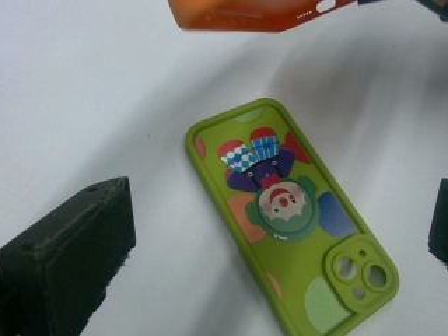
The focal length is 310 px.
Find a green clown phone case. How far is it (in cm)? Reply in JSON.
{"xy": [321, 266], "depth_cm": 17.4}
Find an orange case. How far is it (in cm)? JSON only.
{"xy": [249, 16], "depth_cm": 14.9}
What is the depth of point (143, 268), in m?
0.17
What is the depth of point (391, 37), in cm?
28.3
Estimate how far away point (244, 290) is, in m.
0.17
